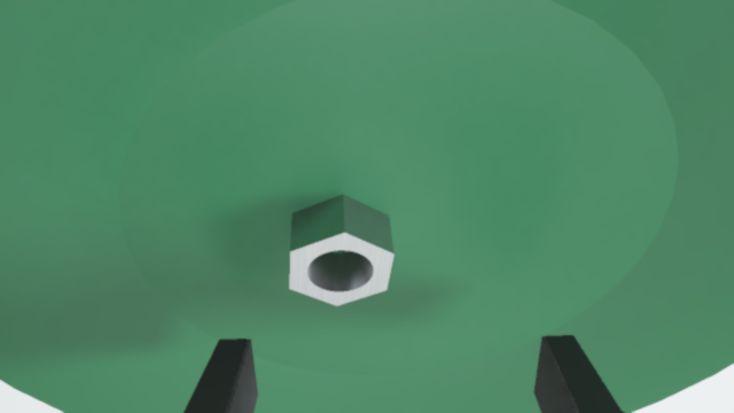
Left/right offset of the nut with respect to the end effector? 1.6 centimeters to the left.
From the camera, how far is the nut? Around 15.4 centimeters.
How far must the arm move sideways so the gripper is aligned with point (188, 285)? 6.1 centimeters to the left.
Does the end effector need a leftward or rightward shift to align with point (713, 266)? Right.
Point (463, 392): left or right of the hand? Right.
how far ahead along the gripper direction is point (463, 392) Around 3.6 centimeters.
